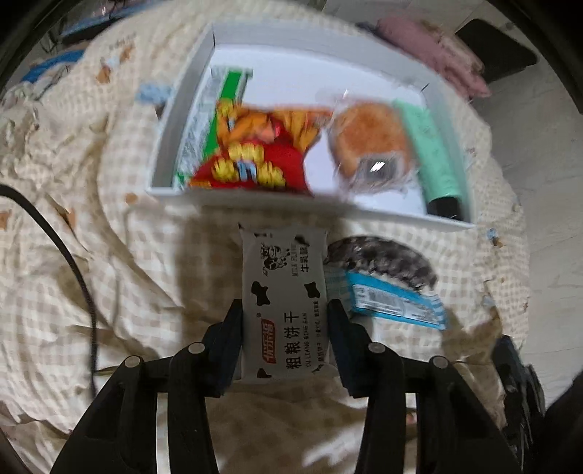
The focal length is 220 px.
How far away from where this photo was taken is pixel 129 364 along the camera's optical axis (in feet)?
0.20

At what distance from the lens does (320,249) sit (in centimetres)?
13.2

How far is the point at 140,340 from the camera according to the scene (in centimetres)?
12.3

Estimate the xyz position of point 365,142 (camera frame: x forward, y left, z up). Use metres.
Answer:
(0.134, -0.054, 0.073)

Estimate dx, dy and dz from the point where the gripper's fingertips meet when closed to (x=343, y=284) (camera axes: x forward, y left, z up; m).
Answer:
(0.016, -0.039, 0.011)

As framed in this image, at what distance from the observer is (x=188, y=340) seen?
13.3cm

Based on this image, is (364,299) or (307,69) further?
(307,69)

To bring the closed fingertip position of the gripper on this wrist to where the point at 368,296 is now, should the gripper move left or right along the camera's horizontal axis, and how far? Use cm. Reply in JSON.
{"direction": "right", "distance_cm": 5.7}

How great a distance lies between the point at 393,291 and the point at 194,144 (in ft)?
0.63

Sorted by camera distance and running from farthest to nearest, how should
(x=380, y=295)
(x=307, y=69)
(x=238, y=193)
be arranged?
(x=307, y=69) → (x=380, y=295) → (x=238, y=193)

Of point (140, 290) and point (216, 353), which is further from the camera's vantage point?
point (140, 290)

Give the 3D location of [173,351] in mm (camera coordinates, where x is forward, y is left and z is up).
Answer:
(129, 77, -71)

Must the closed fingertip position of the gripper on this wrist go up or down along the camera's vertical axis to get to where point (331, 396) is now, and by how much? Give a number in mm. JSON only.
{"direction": "down", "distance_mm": 64}

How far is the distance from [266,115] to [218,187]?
53 mm

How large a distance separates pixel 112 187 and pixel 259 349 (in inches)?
6.34

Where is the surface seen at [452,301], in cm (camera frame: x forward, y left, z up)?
(18.8, -17.9, -5.6)

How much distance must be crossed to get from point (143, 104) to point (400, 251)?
9.96 inches

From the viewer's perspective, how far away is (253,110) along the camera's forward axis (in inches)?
4.63

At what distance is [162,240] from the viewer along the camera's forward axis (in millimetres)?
140

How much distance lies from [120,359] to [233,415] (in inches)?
3.04

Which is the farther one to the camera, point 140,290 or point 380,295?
point 380,295

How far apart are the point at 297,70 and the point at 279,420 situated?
0.916ft

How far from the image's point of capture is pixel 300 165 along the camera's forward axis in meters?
0.14

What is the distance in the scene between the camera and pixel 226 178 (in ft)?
0.41

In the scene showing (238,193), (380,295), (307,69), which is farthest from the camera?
(307,69)

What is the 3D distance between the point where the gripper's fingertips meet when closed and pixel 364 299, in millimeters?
55

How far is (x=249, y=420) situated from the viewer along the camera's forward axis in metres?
0.09
